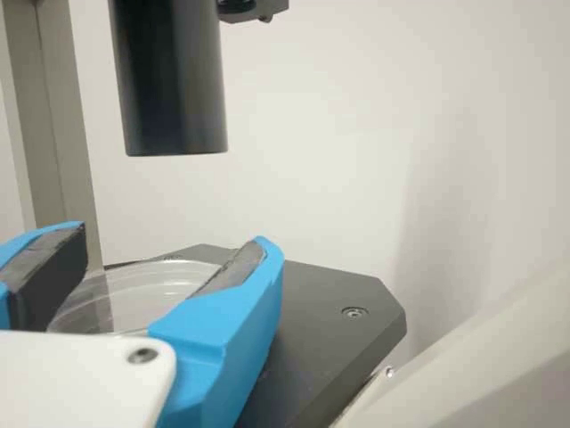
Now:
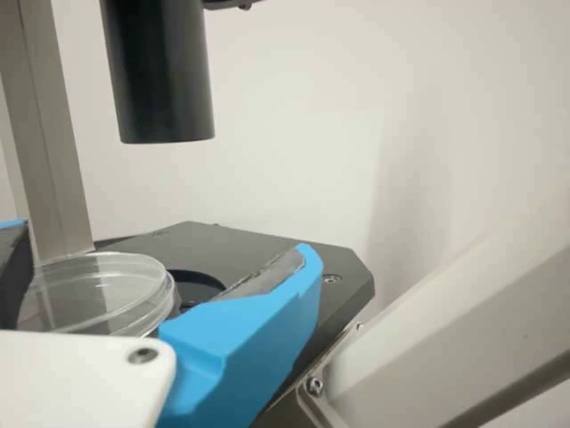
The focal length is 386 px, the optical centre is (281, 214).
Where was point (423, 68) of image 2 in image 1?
[459, 76]
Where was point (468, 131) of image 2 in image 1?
[510, 144]
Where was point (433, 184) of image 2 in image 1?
[471, 201]
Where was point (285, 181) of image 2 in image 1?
[309, 197]
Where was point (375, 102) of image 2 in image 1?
[405, 114]
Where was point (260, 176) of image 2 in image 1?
[283, 193]
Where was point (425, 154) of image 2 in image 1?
[462, 169]
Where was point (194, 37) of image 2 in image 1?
[206, 41]
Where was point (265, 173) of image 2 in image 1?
[289, 189]
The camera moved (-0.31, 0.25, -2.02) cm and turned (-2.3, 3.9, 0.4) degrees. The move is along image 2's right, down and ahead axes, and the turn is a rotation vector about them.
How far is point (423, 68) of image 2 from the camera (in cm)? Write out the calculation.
Same point in image 1: (459, 76)
Lens distortion: small
Without the rotation = (459, 76) rotated by (2.3, -3.9, -0.4) degrees = (429, 61)
Parallax in y = 61 - 68 = -7 px, too small to triangulate
Depth by eye ~ 32.2 cm
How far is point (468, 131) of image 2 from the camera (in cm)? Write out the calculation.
Same point in image 1: (510, 144)
Lens distortion: small
Without the rotation = (510, 144) rotated by (2.3, -3.9, -0.4) degrees = (477, 129)
Parallax in x = 477 - 468 = 9 px, too small to triangulate
Depth by eye ~ 31.6 cm
